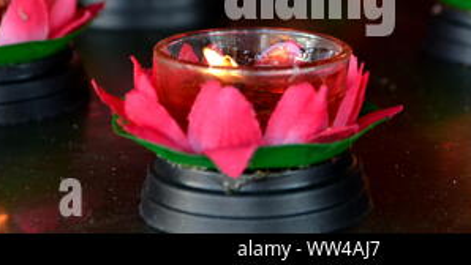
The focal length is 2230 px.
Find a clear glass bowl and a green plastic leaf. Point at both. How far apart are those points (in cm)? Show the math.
Clear glass bowl: pixel (247, 70), depth ~ 75.2 cm
Green plastic leaf: pixel (261, 155), depth ~ 74.3 cm
Difference across the image ~ 2.9 cm
Depth difference = 75.2 - 74.3 = 0.9 cm
Total distance = sqrt(difference across the image**2 + depth difference**2) = sqrt(2.9**2 + 0.9**2) = 3.0 cm
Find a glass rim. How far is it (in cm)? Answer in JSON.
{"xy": [247, 68], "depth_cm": 75.2}
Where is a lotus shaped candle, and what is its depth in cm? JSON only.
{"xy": [247, 98], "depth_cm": 75.3}
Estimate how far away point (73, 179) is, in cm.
80.4
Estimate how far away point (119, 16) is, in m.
1.024
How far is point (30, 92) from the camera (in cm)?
87.3
